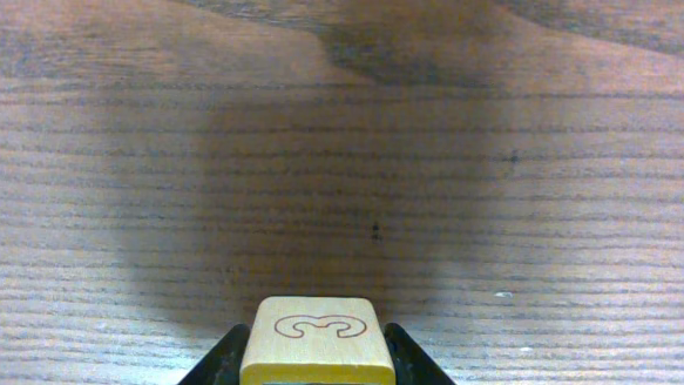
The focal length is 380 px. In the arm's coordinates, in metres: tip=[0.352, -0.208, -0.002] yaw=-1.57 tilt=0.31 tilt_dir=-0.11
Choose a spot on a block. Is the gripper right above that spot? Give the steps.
Block: pixel (317, 370)
Where the gripper would land: (308, 346)
Error right in the picture ≈ 0.001 m
Error up in the picture ≈ 0.008 m (measured parallel to the ground, though from here the point appears below the landing spot)
Picture right, in the arm's axes = (cos(yaw), sin(yaw)) = (cos(-1.57), sin(-1.57)) = (0.001, -1.000)
Picture up, in the arm's axes = (-sin(yaw), cos(yaw)) = (1.000, 0.001)
Move = error right × picture right + error up × picture up = 0.001 × (0.001, -1.000) + 0.008 × (1.000, 0.001) = (0.008, -0.001) m
Goal = tip + move = (0.352, -0.208) + (0.008, -0.001) = (0.360, -0.209) m
Distance to move = √(0.008² + (-0.001)²) = 0.008 m
Lined up (within 0.02 m)? 0.008 < 0.02, so yes
